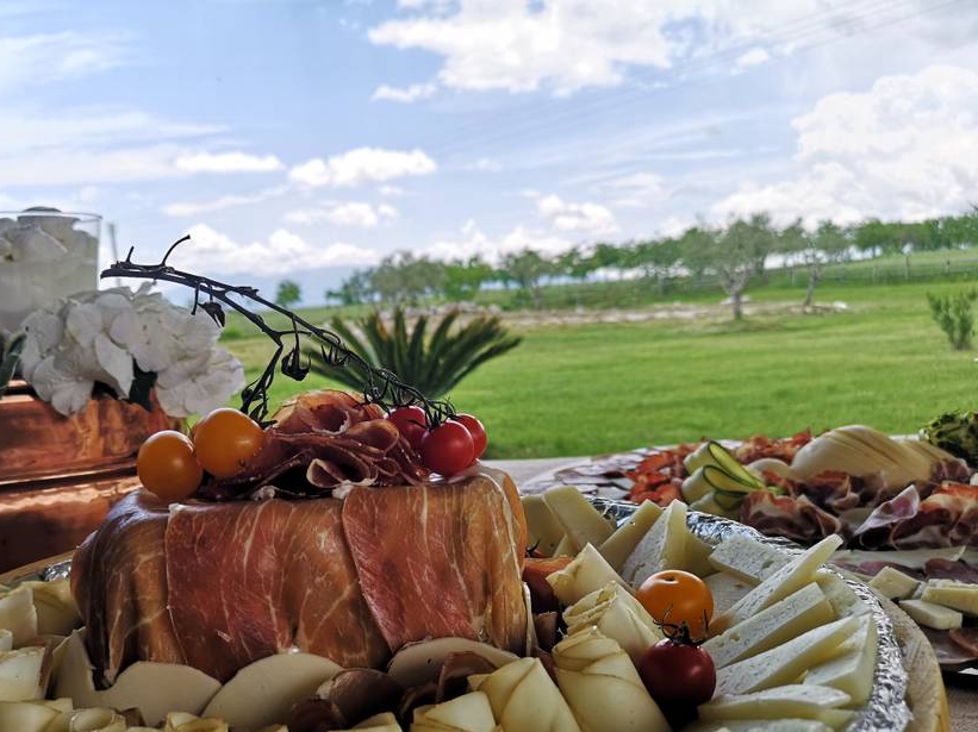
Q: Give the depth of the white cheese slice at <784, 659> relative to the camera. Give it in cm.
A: Roughly 54 centimeters.
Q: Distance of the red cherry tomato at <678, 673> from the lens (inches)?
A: About 21 inches from the camera.
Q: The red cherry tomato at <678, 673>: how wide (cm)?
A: I'd estimate 3 centimeters.
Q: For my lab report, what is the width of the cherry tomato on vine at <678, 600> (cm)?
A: Best guess: 3 centimeters.
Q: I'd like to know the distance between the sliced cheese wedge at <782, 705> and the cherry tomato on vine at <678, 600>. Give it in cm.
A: About 13 centimeters, straight-line.
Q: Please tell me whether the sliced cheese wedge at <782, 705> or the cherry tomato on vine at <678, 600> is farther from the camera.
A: The cherry tomato on vine.
